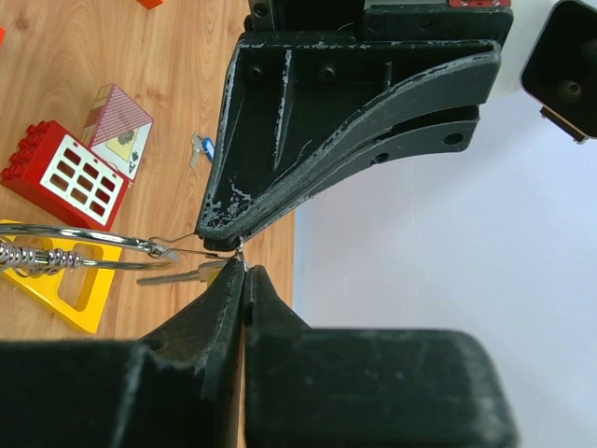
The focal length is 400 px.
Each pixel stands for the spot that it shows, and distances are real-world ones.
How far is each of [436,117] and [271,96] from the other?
0.066 metres

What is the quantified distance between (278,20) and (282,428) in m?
0.165

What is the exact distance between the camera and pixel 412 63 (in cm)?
15.0

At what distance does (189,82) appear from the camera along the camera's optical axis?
0.558 m

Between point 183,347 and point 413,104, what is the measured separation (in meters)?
0.120

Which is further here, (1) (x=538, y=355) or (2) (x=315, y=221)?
(2) (x=315, y=221)

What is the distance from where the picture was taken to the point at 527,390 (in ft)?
2.062

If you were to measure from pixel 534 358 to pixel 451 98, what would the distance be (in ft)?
2.037

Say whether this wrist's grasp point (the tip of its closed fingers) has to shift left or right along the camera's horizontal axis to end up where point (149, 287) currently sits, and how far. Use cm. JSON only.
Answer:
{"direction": "left", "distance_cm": 15.6}

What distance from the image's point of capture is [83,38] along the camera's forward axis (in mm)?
400

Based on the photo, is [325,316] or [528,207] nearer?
[528,207]

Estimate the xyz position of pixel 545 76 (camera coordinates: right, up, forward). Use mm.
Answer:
(99, 60, 169)

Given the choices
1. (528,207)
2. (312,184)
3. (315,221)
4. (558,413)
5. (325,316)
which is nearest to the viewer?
(312,184)

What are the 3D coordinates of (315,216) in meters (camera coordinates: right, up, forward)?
(0.034, 0.017, 0.849)

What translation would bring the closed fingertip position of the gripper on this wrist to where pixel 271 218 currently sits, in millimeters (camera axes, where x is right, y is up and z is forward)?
(10, 19, 2)

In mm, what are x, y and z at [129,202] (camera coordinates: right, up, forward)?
(-193, 25, 440)

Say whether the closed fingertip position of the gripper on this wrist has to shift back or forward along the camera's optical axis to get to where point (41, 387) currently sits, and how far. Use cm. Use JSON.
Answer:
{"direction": "back", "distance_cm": 11.8}

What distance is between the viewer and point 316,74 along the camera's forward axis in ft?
0.524

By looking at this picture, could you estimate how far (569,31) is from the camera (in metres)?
0.154

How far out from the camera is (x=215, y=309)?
3.79 inches

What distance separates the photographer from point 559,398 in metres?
0.613

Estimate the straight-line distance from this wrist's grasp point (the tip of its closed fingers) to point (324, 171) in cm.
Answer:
4.7

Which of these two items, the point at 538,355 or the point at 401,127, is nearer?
the point at 401,127

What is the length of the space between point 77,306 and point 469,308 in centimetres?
59.3

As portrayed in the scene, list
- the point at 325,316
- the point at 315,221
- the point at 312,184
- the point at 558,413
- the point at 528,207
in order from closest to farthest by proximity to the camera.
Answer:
the point at 312,184 → the point at 558,413 → the point at 528,207 → the point at 325,316 → the point at 315,221

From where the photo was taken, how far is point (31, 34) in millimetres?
348

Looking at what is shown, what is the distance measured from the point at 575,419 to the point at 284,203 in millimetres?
662
